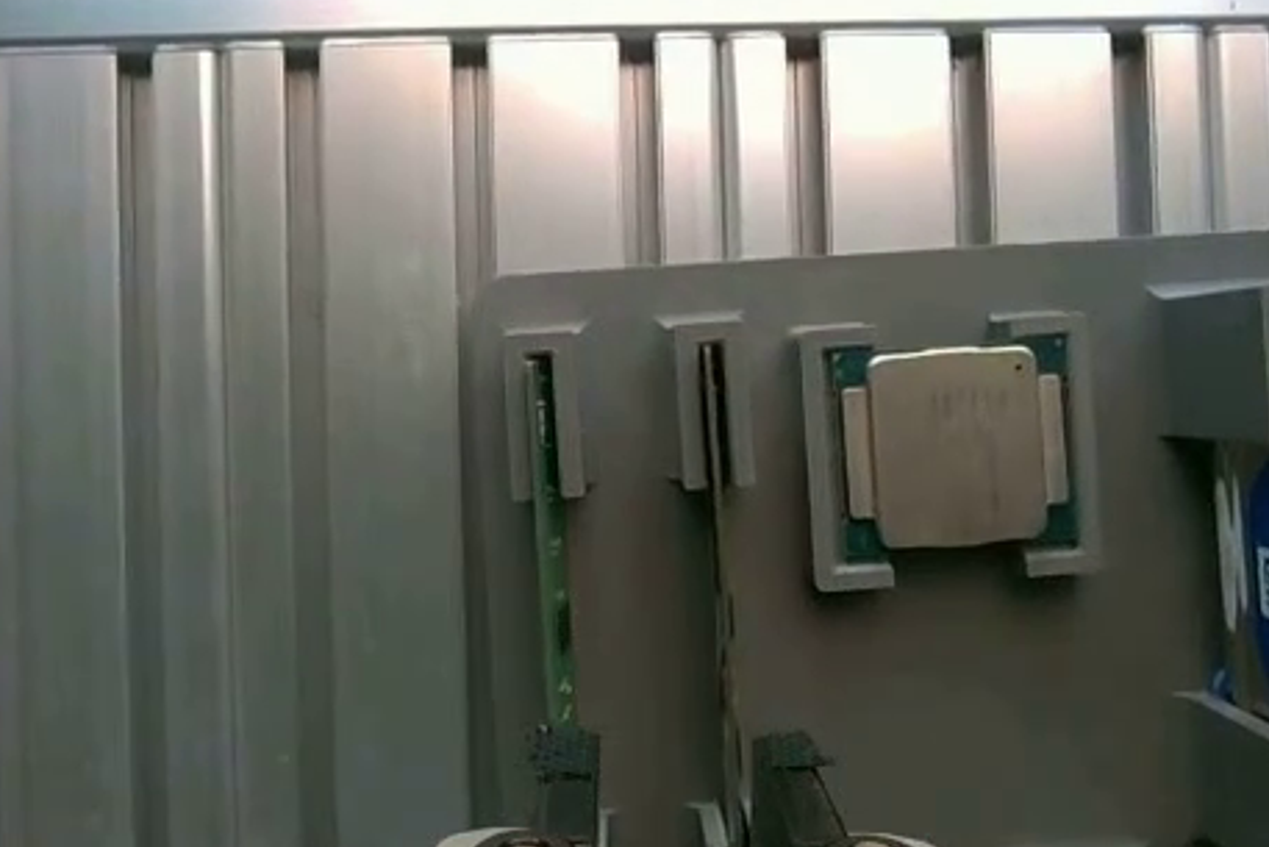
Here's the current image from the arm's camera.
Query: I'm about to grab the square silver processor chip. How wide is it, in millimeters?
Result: Around 38 mm
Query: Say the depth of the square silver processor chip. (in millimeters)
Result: Around 239 mm
